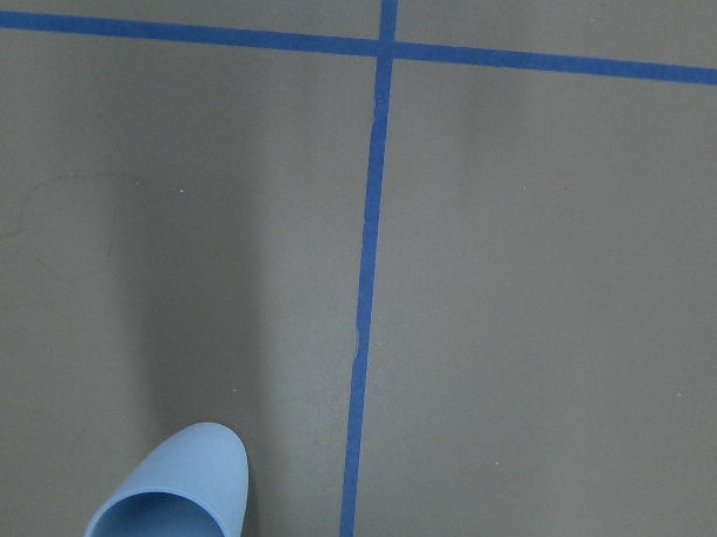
Operator: Estimate the real-world distance between the spot at (294, 285) and the spot at (237, 282). In centimetres, please. No need to be exact. Leave out the unit.
Robot: 4
Operator: Report the depth value at the spot at (237, 282). In centimetres, please. No need to be exact. Leave out the unit.
Robot: 37
Operator: How much distance separates the camera from the spot at (294, 285)? In centimetres, please. No need to be exact. Leave out the unit.
Robot: 37
Operator: Would you say the spot at (197, 526) sits under 60 centimetres away from the camera? Write 1 for yes and 0 for no.
Robot: 1
Operator: Camera-to-spot at (445, 98) range? In centimetres, please. No need to be exact. Leave out the unit.
Robot: 35
Operator: From where this photo was taken, how far away is the spot at (81, 430)? In centimetres, please. No need to be exact. Leave out the unit.
Robot: 38
Operator: Checking: how far is the spot at (392, 114) from my camera right now? In centimetres, please. No need to be exact. Leave out the unit.
Robot: 35
